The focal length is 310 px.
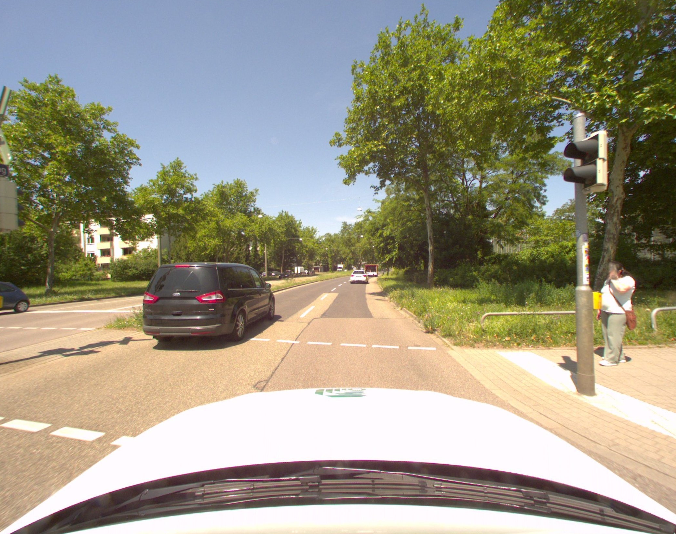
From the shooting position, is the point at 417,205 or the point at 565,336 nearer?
the point at 565,336

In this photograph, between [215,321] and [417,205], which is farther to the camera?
[417,205]

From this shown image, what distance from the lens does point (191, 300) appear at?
16.9ft

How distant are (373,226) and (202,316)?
2640 cm

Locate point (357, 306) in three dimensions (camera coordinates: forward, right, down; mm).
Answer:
(12451, 803, 1537)

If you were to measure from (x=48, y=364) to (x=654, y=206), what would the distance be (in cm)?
2072

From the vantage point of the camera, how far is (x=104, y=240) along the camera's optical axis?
61424 millimetres

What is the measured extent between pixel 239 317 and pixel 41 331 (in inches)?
211

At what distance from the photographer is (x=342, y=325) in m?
8.06

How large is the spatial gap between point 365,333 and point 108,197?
2573 centimetres

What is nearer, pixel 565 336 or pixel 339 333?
pixel 565 336

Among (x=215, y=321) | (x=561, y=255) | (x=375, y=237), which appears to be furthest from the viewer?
(x=375, y=237)

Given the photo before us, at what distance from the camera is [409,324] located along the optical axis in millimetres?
8190

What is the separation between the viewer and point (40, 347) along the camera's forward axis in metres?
5.93

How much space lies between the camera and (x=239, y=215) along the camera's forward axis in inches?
1817

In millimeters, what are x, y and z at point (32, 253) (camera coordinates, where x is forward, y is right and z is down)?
(32728, -31812, -1335)

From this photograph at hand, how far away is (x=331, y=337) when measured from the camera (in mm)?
6757

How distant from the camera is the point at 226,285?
616cm

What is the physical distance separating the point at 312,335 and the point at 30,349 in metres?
5.27

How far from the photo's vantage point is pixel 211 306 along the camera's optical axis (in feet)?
17.9

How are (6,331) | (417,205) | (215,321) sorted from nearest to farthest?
(215,321) → (6,331) → (417,205)

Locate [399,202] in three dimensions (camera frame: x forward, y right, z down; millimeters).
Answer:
(23541, 4591, -4762)

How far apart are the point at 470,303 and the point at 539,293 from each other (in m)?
2.38
